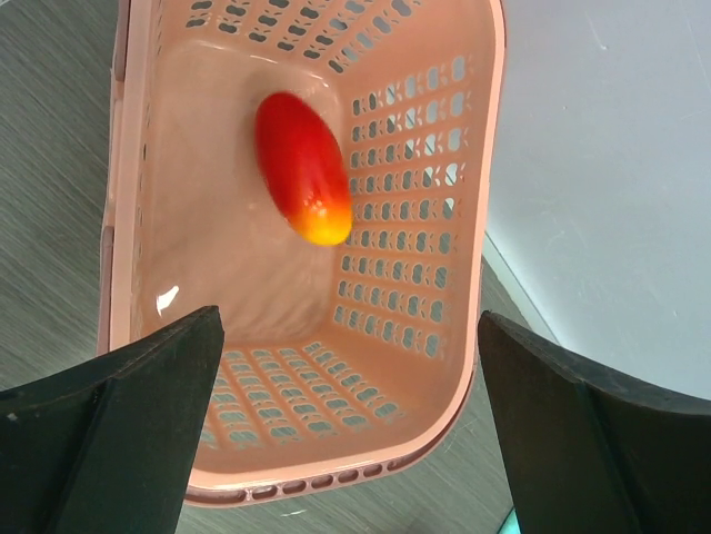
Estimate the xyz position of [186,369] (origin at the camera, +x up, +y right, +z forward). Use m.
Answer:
(-0.027, -0.046, 0.117)

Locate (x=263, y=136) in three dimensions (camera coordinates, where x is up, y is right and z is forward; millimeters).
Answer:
(100, -69, 326)

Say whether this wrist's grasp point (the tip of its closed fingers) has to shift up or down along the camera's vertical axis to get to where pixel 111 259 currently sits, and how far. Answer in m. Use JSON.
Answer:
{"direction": "up", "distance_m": 0.021}

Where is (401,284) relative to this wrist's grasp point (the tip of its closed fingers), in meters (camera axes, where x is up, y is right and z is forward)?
(0.006, 0.035, 0.161)

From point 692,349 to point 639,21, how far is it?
33.2 centimetres

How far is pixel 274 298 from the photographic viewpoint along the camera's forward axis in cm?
37.0

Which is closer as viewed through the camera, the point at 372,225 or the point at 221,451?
the point at 221,451

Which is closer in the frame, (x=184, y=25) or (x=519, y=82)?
(x=184, y=25)

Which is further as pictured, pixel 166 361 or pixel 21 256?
pixel 21 256

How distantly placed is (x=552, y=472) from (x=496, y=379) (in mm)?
38

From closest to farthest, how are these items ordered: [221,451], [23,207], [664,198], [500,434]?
[500,434] → [221,451] → [23,207] → [664,198]

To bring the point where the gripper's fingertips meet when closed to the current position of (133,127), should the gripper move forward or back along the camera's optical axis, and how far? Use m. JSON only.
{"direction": "forward", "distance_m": 0.019}

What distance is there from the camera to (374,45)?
31.5cm

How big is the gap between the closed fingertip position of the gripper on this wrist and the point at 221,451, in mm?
109

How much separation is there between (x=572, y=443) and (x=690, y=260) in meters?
0.354

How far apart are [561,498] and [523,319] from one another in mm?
481

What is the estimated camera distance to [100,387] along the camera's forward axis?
8.0 cm

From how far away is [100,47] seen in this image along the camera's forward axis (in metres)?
0.300

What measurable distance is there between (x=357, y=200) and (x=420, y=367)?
0.150 meters

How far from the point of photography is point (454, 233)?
270 mm

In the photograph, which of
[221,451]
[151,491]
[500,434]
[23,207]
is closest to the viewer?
[151,491]

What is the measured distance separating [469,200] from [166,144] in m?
0.222

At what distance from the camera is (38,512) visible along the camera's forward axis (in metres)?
0.067

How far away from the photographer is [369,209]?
349 millimetres

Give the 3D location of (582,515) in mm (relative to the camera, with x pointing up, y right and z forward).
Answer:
(-47, 44, 83)

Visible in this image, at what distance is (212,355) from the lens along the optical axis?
0.139 m

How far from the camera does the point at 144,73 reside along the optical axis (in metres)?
0.169
